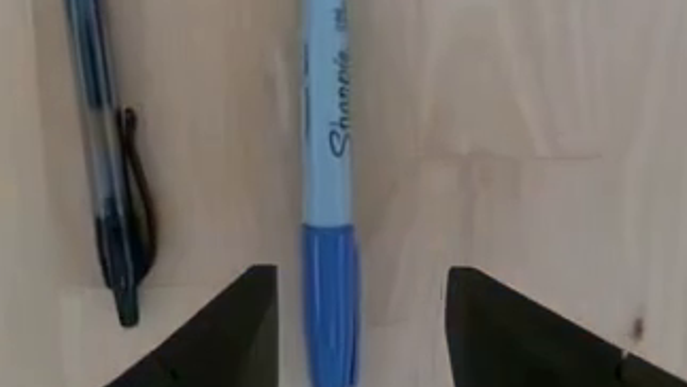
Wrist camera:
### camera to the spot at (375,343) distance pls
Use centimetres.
Maybe 18.5 centimetres.

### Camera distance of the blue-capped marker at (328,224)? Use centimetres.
Depth: 16.6 centimetres.

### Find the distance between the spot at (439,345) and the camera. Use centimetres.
About 18.6 centimetres from the camera.

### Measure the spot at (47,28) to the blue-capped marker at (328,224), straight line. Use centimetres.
approx 8.4 centimetres

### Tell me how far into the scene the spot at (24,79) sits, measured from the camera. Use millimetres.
166 millimetres.

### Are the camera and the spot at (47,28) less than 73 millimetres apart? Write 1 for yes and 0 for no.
0

